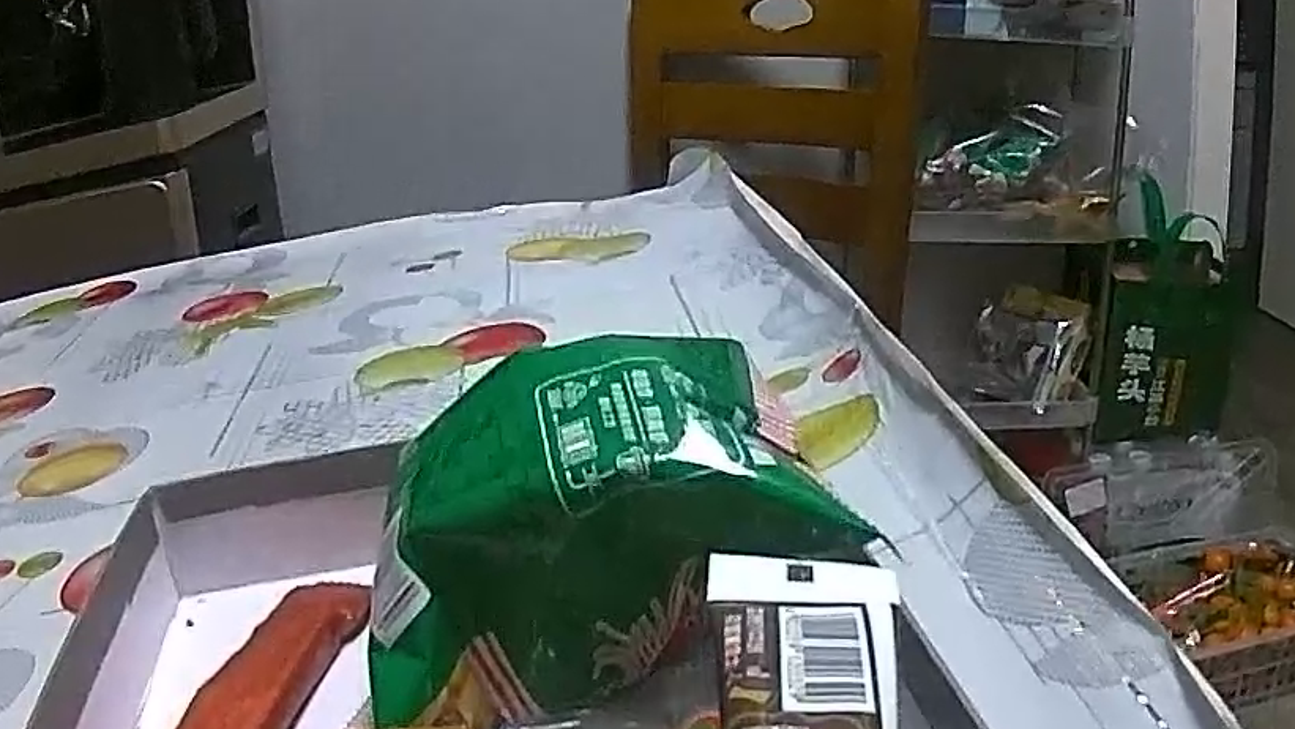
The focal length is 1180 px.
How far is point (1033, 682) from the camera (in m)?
0.26
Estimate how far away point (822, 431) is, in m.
0.40
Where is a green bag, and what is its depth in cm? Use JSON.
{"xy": [560, 505], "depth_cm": 24.0}
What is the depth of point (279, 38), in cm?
137.2
